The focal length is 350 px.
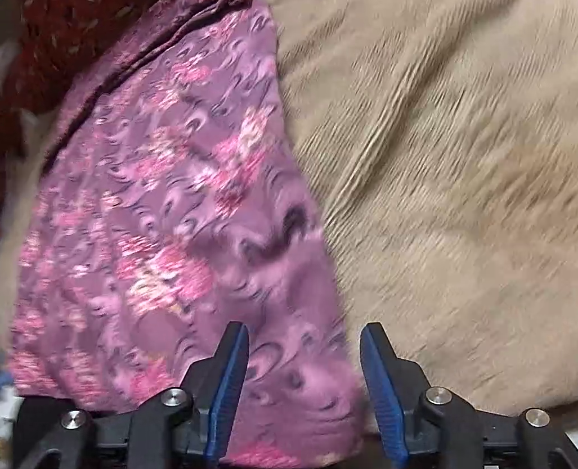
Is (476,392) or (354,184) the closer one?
(476,392)

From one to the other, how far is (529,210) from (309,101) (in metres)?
0.134

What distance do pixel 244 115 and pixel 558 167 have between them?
0.614 feet

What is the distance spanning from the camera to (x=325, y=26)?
202mm

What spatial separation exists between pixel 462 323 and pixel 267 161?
0.444ft

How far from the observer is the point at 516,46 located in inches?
4.89

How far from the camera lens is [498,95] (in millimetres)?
128

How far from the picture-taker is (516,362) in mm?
103

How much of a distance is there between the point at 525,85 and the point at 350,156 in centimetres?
9.6

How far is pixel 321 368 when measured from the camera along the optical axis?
14.8 centimetres

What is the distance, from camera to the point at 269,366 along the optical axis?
6.41 inches

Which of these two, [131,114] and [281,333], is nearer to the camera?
[281,333]

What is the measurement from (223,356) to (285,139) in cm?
13.4

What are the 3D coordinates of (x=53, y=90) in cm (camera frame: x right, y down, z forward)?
(-58.3, -35.5, 65.2)

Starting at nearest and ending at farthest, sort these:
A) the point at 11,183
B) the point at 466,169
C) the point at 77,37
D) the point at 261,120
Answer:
the point at 466,169 → the point at 261,120 → the point at 77,37 → the point at 11,183

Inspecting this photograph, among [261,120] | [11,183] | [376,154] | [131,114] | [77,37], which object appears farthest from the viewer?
[11,183]

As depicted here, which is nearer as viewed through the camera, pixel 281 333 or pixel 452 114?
pixel 452 114

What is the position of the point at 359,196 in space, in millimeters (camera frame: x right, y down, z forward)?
(33, -18, 161)

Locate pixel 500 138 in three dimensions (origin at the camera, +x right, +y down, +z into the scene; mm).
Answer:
(91, -42, 125)

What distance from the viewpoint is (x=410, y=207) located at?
0.145 m

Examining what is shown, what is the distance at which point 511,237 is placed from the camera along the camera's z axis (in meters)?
0.116

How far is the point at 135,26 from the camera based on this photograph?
396mm

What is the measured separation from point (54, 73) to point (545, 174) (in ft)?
2.929
